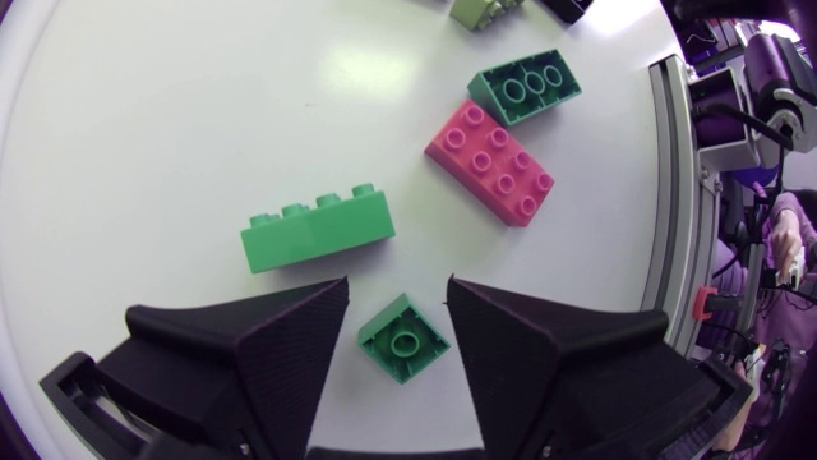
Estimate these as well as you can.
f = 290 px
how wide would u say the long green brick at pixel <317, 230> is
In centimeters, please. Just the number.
2.0
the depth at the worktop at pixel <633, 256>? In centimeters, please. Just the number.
16.2
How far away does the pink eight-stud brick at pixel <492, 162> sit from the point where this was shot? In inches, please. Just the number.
5.2
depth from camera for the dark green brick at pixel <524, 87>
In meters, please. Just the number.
0.135
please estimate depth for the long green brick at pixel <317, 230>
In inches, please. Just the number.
4.4
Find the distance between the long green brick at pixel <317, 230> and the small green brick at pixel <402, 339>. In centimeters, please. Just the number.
6.7
